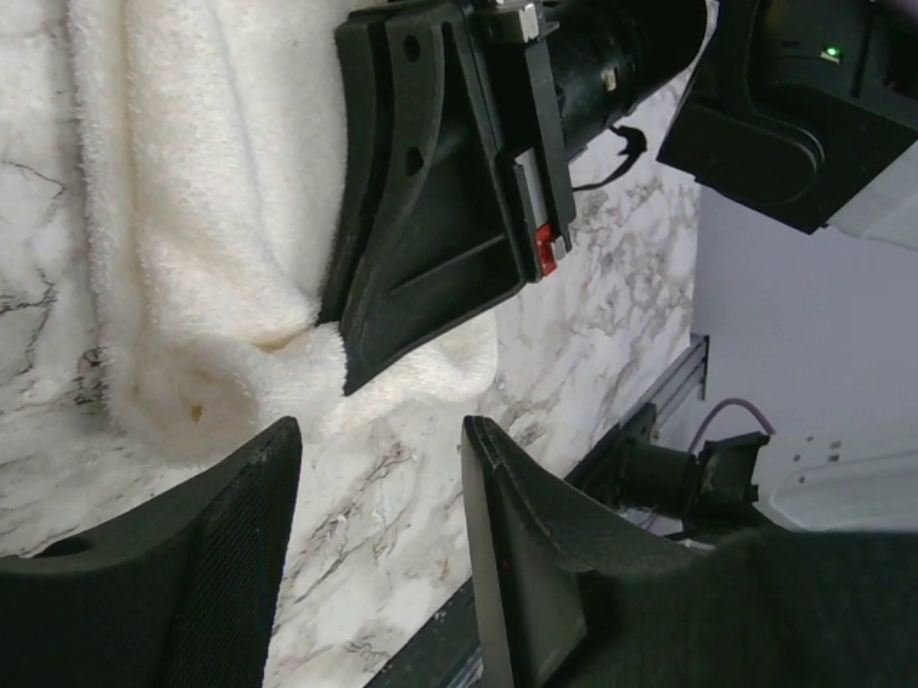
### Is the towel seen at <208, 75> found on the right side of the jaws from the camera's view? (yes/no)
No

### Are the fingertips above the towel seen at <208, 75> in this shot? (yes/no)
No

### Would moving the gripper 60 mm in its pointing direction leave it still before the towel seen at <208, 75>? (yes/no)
Yes

